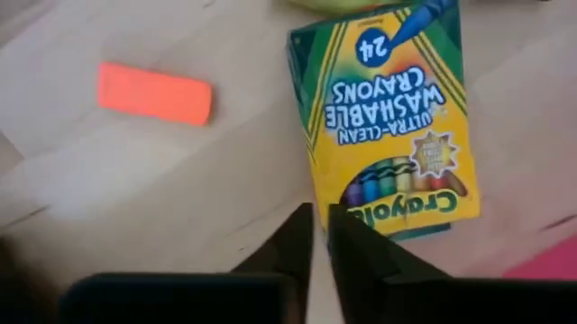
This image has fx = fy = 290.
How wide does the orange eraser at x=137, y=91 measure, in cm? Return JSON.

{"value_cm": 2.0}

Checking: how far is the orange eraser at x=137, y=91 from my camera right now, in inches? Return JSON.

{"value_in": 5.4}

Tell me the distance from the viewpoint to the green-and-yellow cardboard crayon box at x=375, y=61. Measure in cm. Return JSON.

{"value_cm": 11.4}

